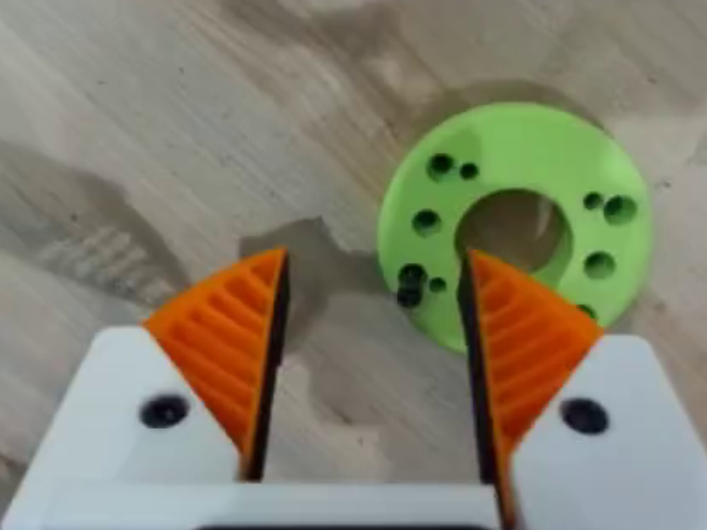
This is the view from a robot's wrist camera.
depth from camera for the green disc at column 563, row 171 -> Its depth is about 196 mm.
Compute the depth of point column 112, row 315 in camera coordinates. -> 254 mm from the camera.
